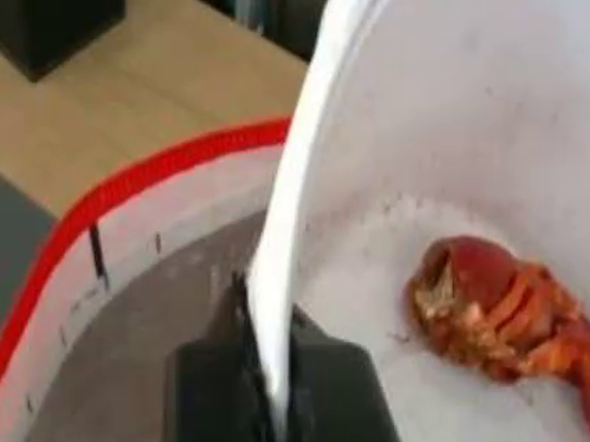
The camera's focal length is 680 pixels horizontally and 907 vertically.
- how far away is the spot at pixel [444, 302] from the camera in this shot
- The depth is 21.1 cm.
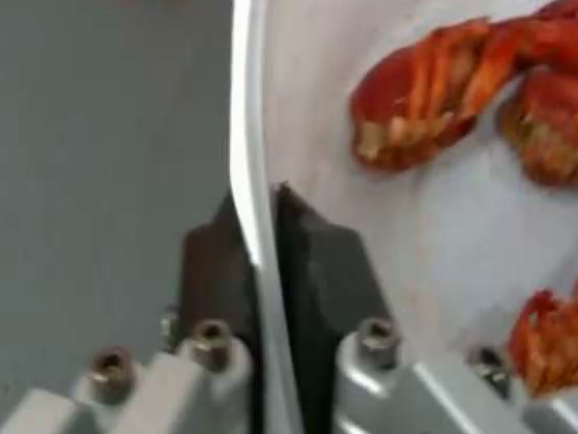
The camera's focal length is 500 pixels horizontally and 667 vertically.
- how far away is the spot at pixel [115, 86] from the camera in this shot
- The depth is 20.0 cm.
